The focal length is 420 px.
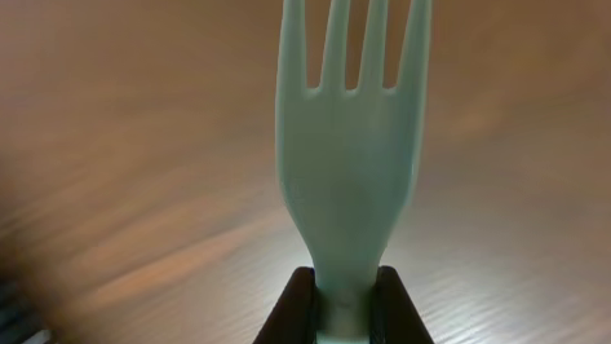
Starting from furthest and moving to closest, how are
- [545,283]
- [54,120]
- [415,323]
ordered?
[54,120] > [545,283] > [415,323]

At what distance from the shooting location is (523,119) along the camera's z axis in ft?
0.76

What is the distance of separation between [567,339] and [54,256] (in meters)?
0.34

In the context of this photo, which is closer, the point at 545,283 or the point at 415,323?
the point at 415,323

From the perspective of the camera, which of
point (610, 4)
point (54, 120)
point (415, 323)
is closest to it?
point (415, 323)

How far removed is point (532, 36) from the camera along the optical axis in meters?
0.22

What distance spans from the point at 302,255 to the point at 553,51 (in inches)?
7.53

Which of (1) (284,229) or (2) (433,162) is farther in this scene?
(1) (284,229)

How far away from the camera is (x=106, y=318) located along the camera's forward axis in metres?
0.30

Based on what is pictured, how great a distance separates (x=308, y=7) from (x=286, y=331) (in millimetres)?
207

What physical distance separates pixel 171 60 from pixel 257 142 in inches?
2.81

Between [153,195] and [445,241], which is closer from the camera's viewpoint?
[445,241]

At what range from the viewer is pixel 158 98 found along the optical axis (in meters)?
0.26

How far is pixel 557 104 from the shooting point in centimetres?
22.5

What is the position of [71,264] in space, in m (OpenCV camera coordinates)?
(-0.154, 0.061, 0.296)

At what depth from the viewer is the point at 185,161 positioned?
0.27 m

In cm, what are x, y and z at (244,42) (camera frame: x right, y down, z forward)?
(-3.5, -7.6, 24.6)

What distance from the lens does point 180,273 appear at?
28.5cm

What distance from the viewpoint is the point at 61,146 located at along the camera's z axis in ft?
0.91

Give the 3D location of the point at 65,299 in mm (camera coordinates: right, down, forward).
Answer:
(-161, 85, 301)

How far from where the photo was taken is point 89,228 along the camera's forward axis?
11.34 inches

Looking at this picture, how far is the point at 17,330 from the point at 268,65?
0.21 m
